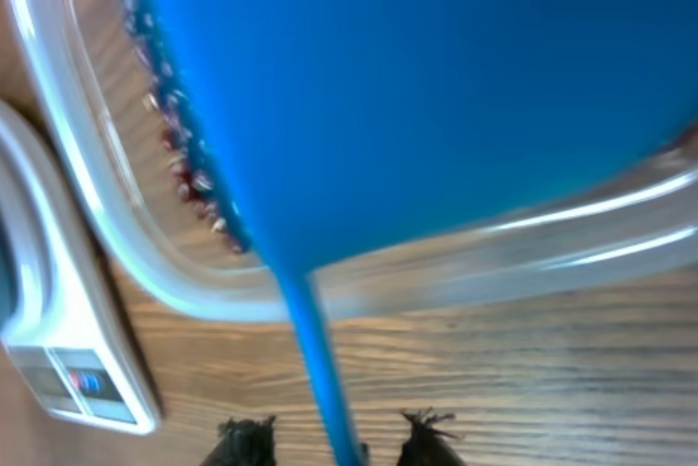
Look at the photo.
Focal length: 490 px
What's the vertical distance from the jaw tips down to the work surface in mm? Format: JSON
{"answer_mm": 80}
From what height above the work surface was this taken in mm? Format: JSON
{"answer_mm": 142}
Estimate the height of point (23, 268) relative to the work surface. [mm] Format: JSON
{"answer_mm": 37}
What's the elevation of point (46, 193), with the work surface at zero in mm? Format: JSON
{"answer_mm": 19}
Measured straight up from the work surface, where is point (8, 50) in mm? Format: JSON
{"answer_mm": 0}
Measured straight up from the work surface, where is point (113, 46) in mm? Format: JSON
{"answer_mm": 59}
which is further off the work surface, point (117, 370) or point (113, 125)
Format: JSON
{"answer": "point (113, 125)"}
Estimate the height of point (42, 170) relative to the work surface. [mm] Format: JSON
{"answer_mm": 16}
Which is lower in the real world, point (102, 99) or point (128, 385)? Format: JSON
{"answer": "point (128, 385)"}
